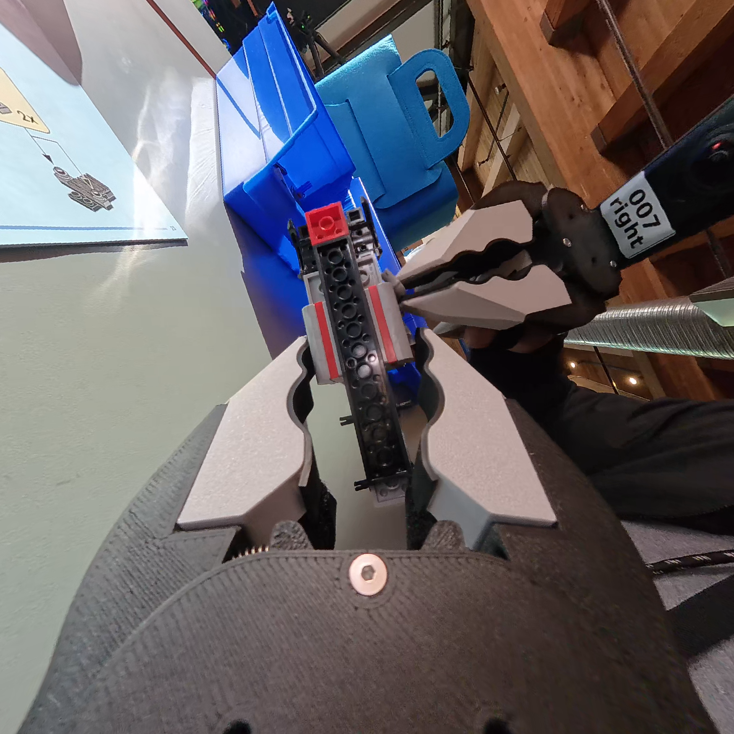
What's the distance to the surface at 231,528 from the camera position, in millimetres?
around 61 mm
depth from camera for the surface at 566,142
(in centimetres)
around 320.9 cm
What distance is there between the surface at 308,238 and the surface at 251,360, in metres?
around 0.097 m
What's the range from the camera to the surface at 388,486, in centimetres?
around 10.9 cm
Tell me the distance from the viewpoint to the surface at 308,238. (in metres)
around 0.132 m
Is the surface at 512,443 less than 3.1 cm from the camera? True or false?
false
